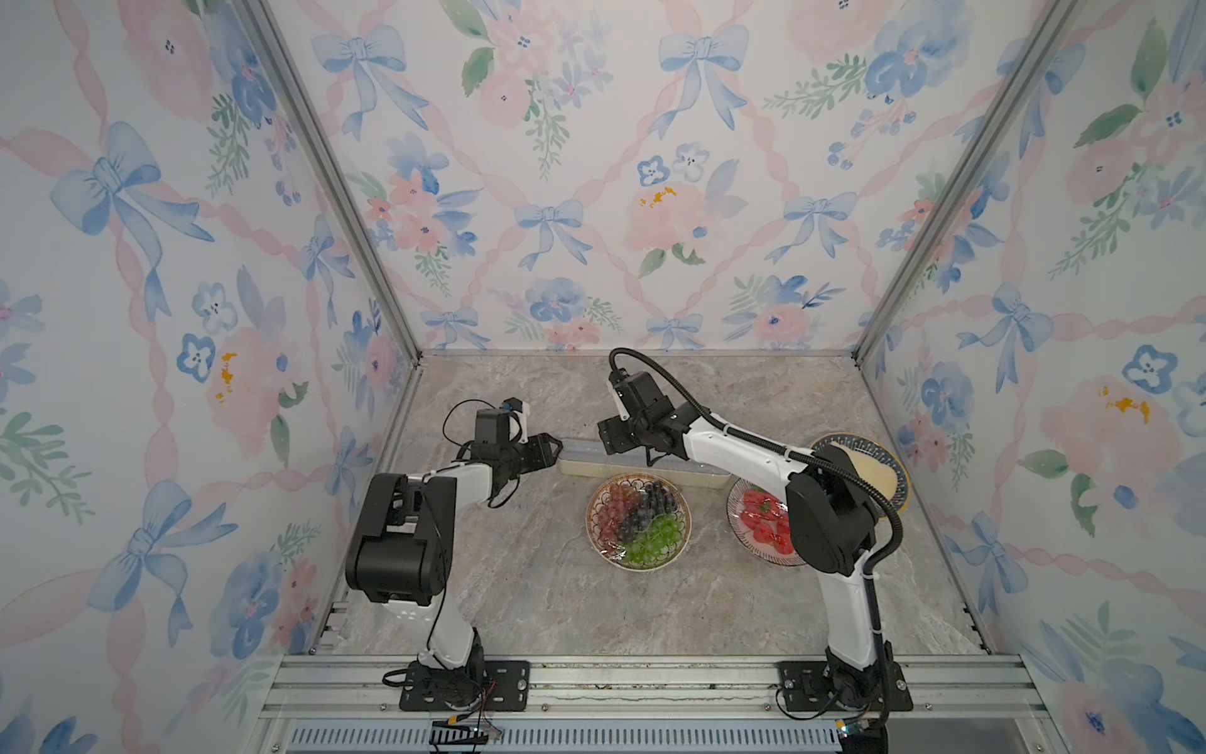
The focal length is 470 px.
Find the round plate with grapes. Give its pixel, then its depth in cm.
(640, 509), 89.6 cm
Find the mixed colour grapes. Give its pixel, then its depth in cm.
(627, 510), 92.6 cm
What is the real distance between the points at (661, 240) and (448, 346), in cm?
63.0
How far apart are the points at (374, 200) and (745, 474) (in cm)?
89.0
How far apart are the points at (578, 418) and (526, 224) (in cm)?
44.1
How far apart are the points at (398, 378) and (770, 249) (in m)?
0.963
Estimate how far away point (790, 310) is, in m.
1.176
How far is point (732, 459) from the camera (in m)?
0.625
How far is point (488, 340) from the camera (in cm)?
125.2
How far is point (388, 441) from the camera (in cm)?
112.0
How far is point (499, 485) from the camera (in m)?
0.746
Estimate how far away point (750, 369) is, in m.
1.216
